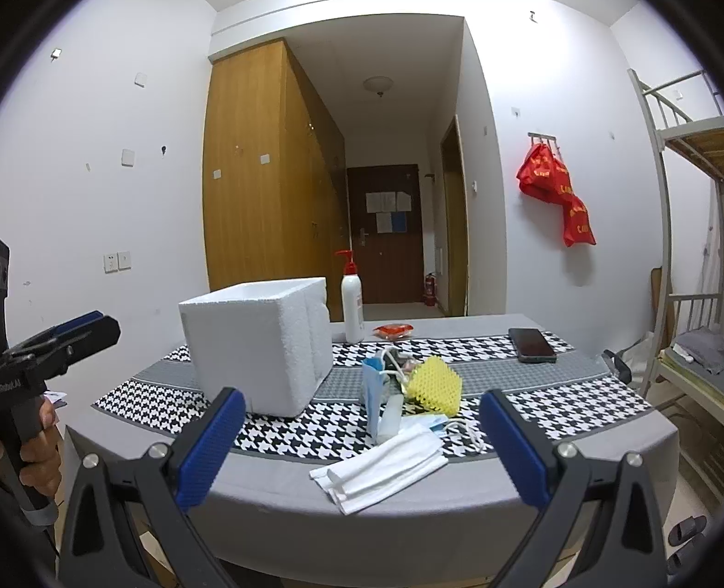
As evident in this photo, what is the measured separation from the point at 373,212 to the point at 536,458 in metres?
4.180

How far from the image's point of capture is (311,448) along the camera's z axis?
28.2cm

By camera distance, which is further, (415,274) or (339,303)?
(415,274)

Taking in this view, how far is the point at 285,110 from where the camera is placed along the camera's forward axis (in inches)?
61.80

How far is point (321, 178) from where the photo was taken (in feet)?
8.350

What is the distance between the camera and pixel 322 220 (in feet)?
8.552

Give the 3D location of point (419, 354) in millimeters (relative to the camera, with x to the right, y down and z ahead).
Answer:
(110, 116, 528)

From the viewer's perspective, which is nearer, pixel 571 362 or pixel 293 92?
pixel 571 362

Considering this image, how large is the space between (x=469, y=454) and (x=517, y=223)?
144.7cm

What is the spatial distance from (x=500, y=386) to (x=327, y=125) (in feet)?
10.575

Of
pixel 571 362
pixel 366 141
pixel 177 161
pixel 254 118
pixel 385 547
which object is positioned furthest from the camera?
pixel 366 141

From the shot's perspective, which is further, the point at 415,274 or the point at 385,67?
the point at 415,274

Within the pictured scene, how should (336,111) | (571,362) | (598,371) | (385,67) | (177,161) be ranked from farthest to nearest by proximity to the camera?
(336,111)
(385,67)
(177,161)
(571,362)
(598,371)

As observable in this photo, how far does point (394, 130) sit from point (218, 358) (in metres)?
4.291

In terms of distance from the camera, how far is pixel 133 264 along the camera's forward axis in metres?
1.060

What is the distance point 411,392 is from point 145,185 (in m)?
1.607

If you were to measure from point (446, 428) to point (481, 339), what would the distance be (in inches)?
13.21

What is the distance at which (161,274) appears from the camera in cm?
127.6

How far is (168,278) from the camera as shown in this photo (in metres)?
1.336

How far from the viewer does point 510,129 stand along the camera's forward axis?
1.254 metres

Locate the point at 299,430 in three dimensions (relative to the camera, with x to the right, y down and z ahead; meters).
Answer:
(-0.079, 0.170, 0.319)

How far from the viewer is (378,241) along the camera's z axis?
4122mm

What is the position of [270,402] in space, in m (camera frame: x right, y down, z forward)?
(-0.121, 0.142, 0.339)
